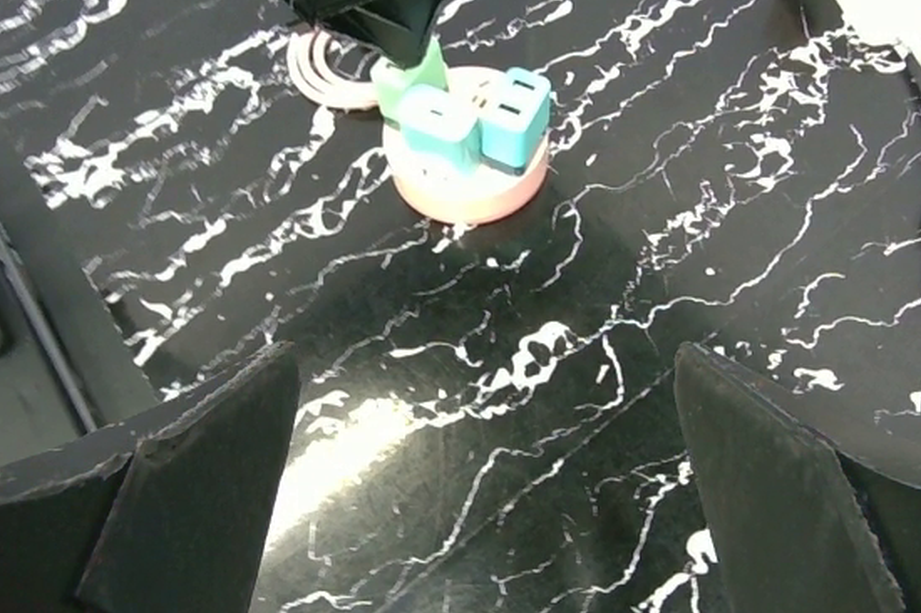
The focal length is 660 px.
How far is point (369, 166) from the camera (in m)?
0.425
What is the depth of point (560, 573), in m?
0.313
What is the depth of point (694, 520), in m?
0.320
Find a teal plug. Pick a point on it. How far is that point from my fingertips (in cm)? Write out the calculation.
Where the fingertips would meet: pixel (484, 360), depth ≈ 14.9 cm
Teal plug: pixel (516, 108), depth ≈ 34.5 cm
Forward = object depth - fingertip depth = 34.5 - 14.9 = 19.6 cm
Right of the fingertips ≈ 1.5 cm
Down from the fingertips ≈ -10.7 cm
Distance = sqrt(forward^2 + right^2 + down^2) = sqrt(19.6^2 + 1.5^2 + (-10.7)^2) = 22.4 cm
